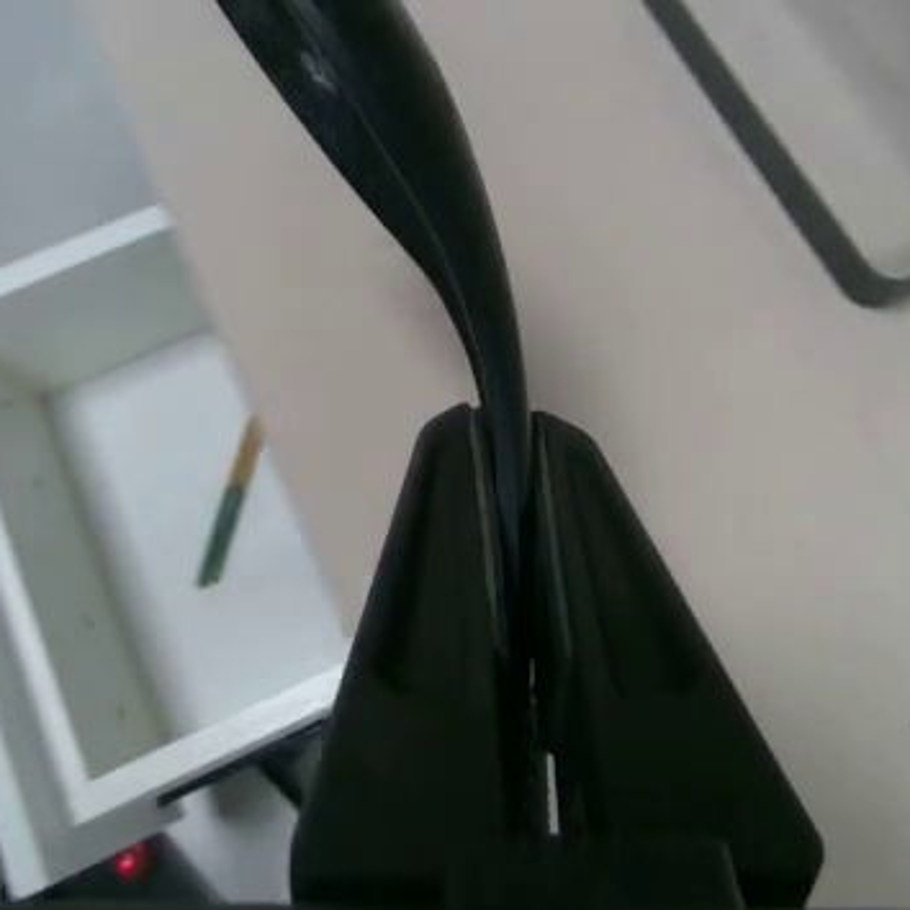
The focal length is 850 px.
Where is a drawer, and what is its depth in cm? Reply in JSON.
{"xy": [47, 384], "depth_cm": 63.4}
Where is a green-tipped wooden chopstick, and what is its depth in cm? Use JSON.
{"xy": [214, 566], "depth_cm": 62.6}
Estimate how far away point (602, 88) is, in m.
0.27
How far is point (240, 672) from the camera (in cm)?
60.1
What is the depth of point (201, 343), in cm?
66.3
